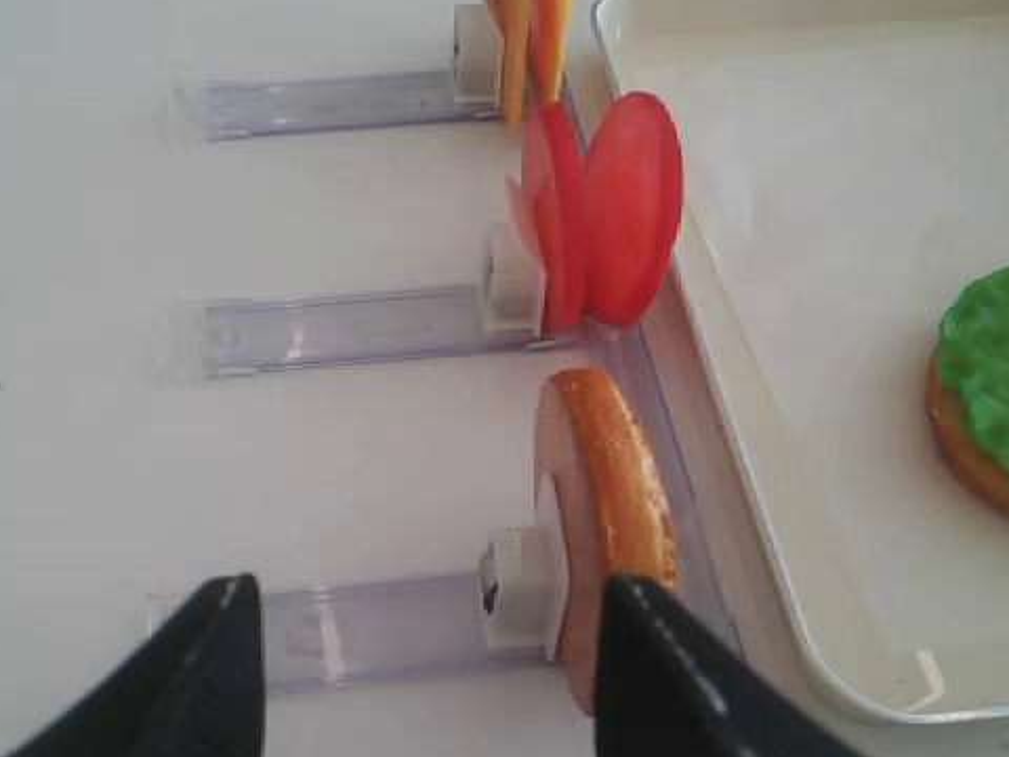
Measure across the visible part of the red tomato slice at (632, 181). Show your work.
True span: about 8.1 cm
Edge pixels: (632, 93), (632, 322)
Apparent span = 322 - 93 = 229 px
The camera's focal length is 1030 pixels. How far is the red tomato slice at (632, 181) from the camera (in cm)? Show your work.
Distance = focal length * true span / apparent span = 1030 * 8.1 / 229 = 36.4 cm
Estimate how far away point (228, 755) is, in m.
0.102
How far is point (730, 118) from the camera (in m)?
0.479
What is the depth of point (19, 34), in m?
0.519
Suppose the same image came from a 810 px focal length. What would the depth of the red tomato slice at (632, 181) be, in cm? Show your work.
Distance = focal length * true span / apparent span = 810 * 8.1 / 229 = 28.7 cm
